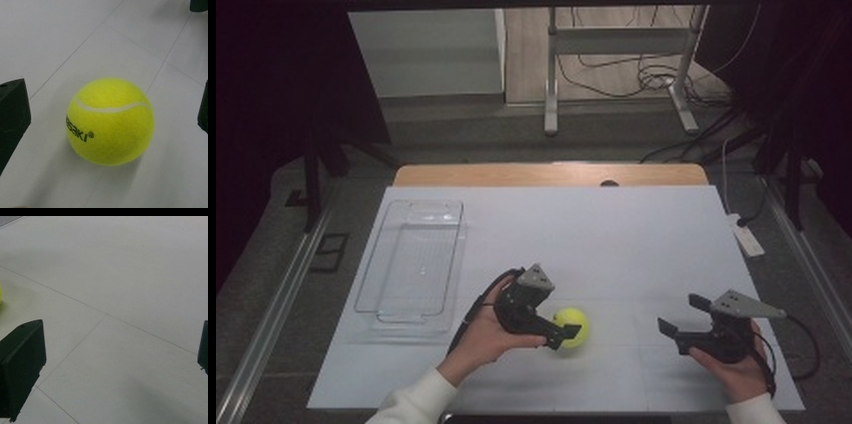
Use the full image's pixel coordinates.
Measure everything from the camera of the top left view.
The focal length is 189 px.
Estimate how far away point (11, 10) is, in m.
0.216
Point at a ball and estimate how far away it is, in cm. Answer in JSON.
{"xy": [110, 120], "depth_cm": 11.6}
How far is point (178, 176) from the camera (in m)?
0.177
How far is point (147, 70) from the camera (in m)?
0.225
